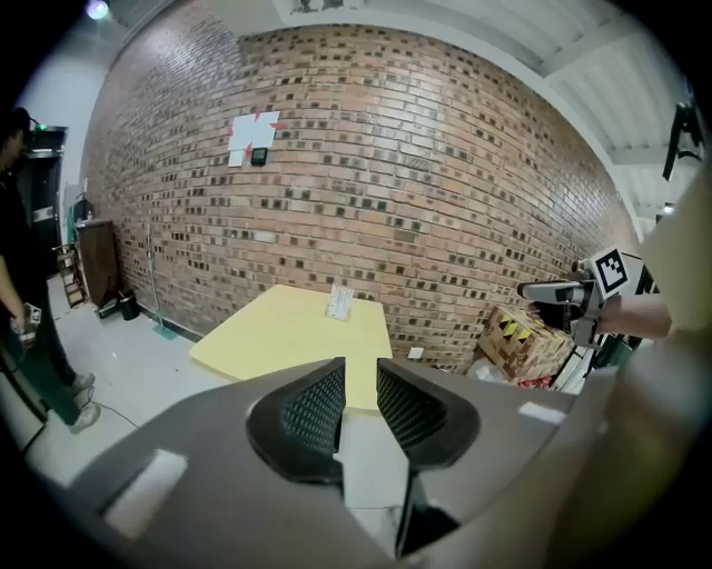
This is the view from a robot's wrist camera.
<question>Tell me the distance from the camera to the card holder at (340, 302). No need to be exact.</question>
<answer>about 68 cm</answer>
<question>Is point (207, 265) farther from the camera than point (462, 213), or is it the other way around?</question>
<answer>point (207, 265)</answer>
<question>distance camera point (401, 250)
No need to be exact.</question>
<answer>about 84 cm</answer>
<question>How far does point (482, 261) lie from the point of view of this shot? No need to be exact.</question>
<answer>about 84 cm</answer>
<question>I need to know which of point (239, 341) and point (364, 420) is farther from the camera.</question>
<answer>point (239, 341)</answer>
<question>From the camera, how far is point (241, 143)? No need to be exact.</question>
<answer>about 65 cm</answer>
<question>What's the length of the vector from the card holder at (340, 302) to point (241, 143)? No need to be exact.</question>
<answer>about 101 cm</answer>
